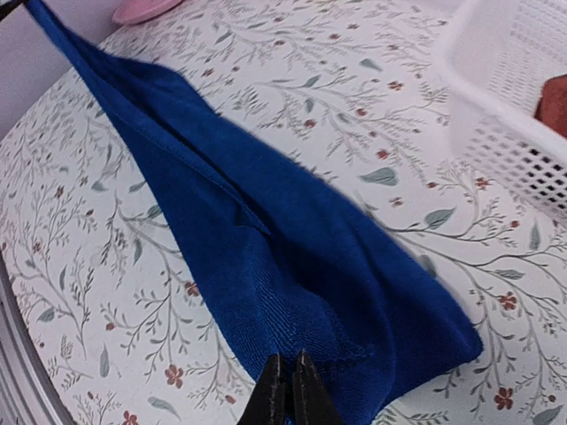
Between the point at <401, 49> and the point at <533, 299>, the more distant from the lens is the point at <401, 49>.
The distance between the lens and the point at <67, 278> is 25.3 cm.
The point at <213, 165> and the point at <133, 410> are 23.0 cm apart.
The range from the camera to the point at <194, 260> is 23.7 cm.
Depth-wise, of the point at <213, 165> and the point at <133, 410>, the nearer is the point at <133, 410>.
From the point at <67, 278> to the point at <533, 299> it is 43.1 cm.
